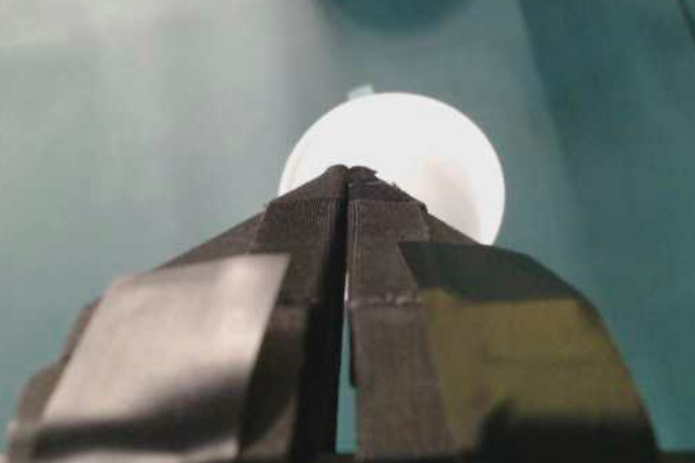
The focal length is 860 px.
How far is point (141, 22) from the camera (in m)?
0.436
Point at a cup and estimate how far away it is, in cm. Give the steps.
Pixel: (417, 148)
Edges: (304, 134), (504, 181)
Apparent size = √((504 − 304)² + (181 − 134)²) = 205 px
Real size ≈ 7.4 cm
Distance = focal length × real size / apparent size = 860 × 7.4 / 205 = 31.0 cm
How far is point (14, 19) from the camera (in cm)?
45.2
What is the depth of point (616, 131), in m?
0.364
